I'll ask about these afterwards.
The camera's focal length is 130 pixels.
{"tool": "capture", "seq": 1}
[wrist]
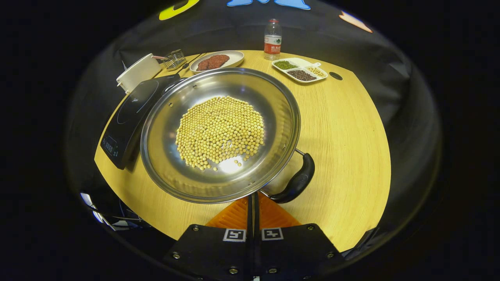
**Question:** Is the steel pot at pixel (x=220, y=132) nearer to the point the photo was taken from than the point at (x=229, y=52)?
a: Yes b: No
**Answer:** a

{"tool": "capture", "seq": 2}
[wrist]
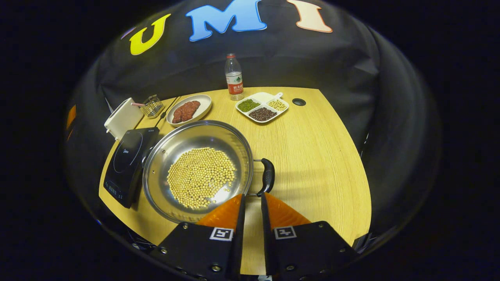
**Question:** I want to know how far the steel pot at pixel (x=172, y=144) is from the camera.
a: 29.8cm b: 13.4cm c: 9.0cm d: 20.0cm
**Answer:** a

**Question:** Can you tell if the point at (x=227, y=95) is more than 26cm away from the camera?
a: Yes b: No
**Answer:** a

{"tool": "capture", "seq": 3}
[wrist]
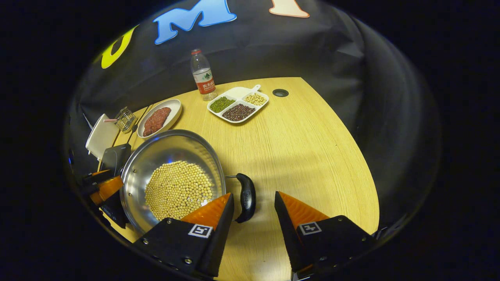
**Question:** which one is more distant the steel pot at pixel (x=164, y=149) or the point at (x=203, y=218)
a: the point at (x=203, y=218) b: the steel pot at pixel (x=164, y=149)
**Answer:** b

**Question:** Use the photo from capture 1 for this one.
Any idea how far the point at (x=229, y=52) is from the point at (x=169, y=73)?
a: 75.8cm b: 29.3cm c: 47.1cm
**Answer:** b

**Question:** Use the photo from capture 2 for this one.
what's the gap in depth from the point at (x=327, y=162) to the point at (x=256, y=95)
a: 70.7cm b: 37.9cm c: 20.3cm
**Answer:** c

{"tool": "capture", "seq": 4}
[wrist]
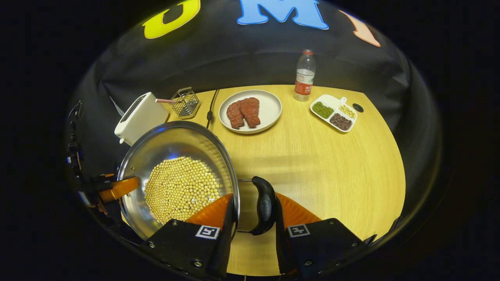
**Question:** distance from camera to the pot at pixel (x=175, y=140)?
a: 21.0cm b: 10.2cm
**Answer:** a

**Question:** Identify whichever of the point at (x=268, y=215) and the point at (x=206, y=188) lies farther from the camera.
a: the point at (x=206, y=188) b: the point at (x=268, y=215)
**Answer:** a

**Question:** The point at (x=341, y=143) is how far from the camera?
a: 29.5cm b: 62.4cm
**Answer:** a

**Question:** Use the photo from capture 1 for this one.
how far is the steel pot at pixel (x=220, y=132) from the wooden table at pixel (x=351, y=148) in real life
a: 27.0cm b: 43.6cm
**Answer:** a

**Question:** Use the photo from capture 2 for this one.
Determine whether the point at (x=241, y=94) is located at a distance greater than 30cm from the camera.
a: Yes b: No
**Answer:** a

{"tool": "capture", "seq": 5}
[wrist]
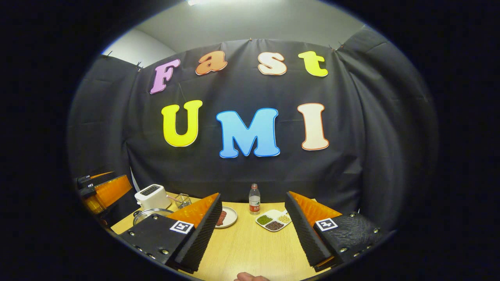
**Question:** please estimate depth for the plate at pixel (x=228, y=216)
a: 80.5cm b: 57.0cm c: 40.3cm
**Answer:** b

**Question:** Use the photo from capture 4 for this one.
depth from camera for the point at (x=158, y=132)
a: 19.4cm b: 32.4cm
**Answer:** a

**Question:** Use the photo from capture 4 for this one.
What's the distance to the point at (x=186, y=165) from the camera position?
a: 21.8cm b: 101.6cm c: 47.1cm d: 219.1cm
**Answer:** a

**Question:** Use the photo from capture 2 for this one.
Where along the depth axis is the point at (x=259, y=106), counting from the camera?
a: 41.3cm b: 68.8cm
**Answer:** a

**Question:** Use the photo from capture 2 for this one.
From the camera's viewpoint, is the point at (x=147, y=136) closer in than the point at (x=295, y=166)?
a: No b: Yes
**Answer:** a

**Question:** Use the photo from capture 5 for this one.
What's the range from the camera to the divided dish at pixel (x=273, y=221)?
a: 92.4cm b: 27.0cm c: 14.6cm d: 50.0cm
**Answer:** d

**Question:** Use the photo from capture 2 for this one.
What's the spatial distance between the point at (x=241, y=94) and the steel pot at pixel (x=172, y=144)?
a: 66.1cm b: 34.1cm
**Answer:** b

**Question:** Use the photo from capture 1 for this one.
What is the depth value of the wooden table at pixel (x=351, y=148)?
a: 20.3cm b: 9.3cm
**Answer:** a

